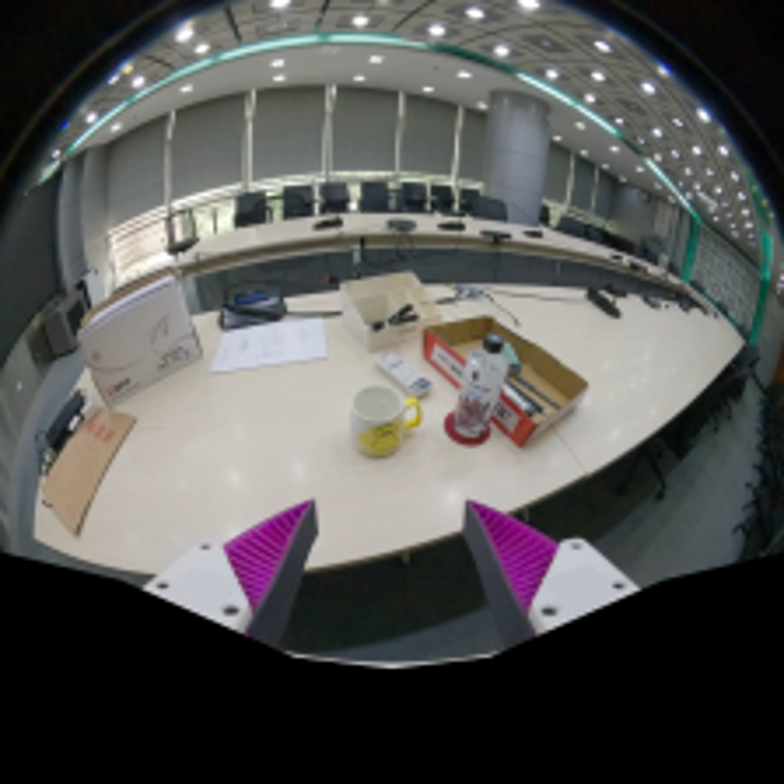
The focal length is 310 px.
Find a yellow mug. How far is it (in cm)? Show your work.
Pixel: (379, 435)
Endpoints: (385, 390), (385, 453)
Size in the image = 453 - 390 = 63 px
Actual size ≈ 10.2 cm
Depth = focal length × actual size / size in the image = 310 × 10.2 / 63 = 50.2 cm
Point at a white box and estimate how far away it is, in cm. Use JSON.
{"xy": [369, 299], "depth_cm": 75.3}
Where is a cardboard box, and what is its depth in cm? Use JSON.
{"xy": [446, 348], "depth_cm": 63.8}
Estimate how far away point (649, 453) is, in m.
1.175
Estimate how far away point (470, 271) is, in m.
2.542
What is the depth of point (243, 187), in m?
3.630
